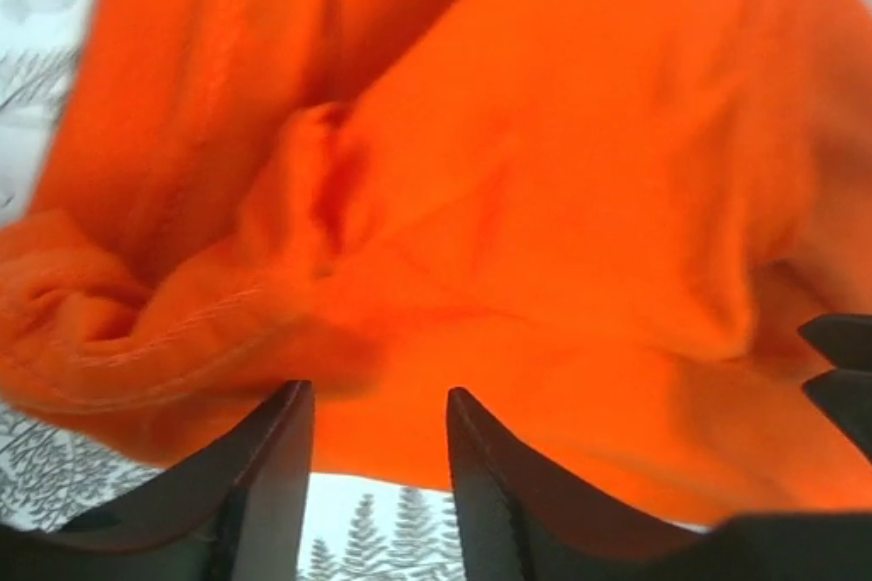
Give me the range from the camera to the orange cloth located at (550, 159). (Unit: cm) Digits only.
18.4
For alignment with the orange cloth located at (550, 159), what lateral step should the arm take (cm)? Digits only. Positive means right.
4.8
